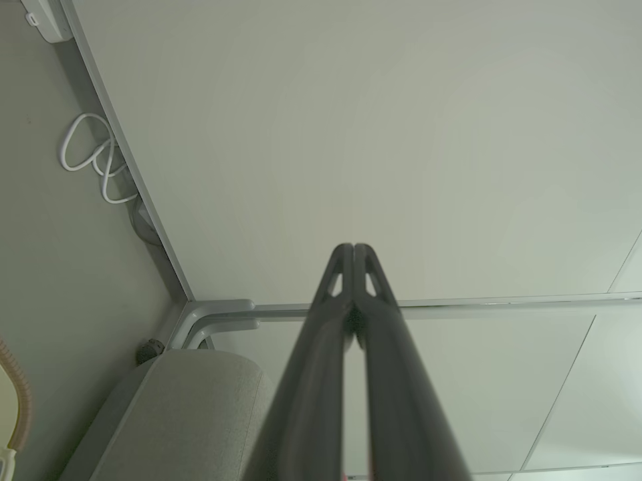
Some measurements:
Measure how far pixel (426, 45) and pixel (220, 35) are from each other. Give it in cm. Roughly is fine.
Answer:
36
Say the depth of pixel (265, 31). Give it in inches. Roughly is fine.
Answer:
22
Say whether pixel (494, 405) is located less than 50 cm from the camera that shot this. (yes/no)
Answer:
No.
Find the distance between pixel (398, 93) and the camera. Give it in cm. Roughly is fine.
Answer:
58
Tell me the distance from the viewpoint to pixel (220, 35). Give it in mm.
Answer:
565
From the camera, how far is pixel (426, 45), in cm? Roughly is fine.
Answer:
54
